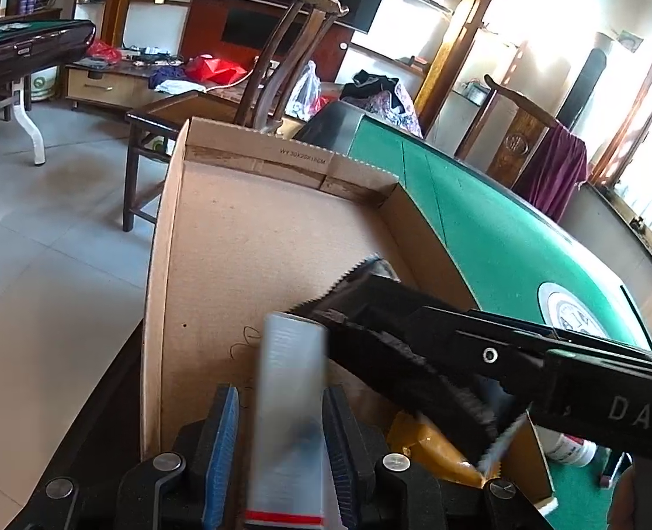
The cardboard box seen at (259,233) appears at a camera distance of 239 millimetres.
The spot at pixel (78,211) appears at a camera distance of 1224 millimetres.
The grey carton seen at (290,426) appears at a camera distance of 117 millimetres.
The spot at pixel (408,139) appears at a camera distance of 673 millimetres.
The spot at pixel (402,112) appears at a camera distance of 1771 millimetres.
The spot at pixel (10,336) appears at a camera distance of 754 millimetres.
